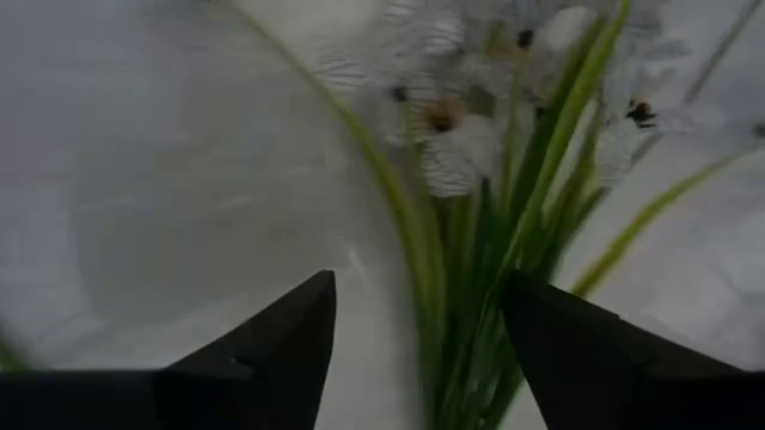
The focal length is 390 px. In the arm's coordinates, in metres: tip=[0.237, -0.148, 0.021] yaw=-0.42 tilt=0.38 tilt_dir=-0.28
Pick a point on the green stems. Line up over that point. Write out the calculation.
Green stems: pixel (478, 275)
Going straight down, the gripper lands at: (385, 252)
Offset right in the image ≈ 0.024 m
Offset up in the image ≈ -0.005 m
Image right, in the arm's axes = (cos(yaw), sin(yaw)) = (cos(-0.42), sin(-0.42)) = (0.913, -0.408)
Image up, in the arm's axes = (-sin(yaw), cos(yaw)) = (0.408, 0.913)
Move = offset right · image right + offset up · image up = 0.024 · (0.913, -0.408) + (-0.005) · (0.408, 0.913) = (0.020, -0.014) m
Target = tip + move = (0.237, -0.148) + (0.020, -0.014) = (0.257, -0.162) m
Distance to move = √(0.020² + (-0.014)²) = 0.024 m
Already lined up (within 0.02 m)? 0.024 ≥ 0.02, so no
